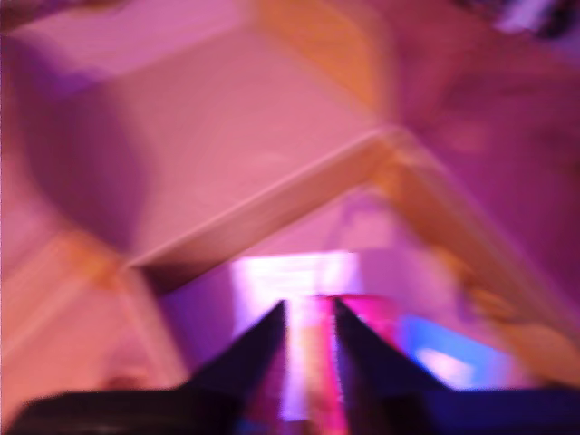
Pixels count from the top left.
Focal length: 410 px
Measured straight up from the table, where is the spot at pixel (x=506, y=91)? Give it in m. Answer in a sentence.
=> Relative to the table, the height of the spot at pixel (x=506, y=91) is 0.000 meters.
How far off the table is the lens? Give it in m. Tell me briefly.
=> The lens's height over the table is 0.288 meters.
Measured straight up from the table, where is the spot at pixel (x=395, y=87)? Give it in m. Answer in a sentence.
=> Measured up from the table, the spot at pixel (x=395, y=87) is at 0.000 meters.
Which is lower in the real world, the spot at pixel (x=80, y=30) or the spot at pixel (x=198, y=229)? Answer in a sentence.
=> Of the spot at pixel (x=80, y=30) and the spot at pixel (x=198, y=229), the spot at pixel (x=80, y=30) is lower.
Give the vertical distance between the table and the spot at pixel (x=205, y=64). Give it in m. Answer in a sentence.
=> Measured up from the table, the spot at pixel (x=205, y=64) is at 0.021 meters.
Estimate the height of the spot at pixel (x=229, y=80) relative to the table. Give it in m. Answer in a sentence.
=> Measured up from the table, the spot at pixel (x=229, y=80) is at 0.030 meters.
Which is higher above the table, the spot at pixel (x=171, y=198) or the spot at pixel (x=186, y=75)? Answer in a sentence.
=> Of the spot at pixel (x=171, y=198) and the spot at pixel (x=186, y=75), the spot at pixel (x=171, y=198) is higher.
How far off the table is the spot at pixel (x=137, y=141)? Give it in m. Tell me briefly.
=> The spot at pixel (x=137, y=141) is 0.037 meters above the table.
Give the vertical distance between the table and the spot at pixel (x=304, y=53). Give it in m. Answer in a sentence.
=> Measured up from the table, the spot at pixel (x=304, y=53) is at 0.035 meters.
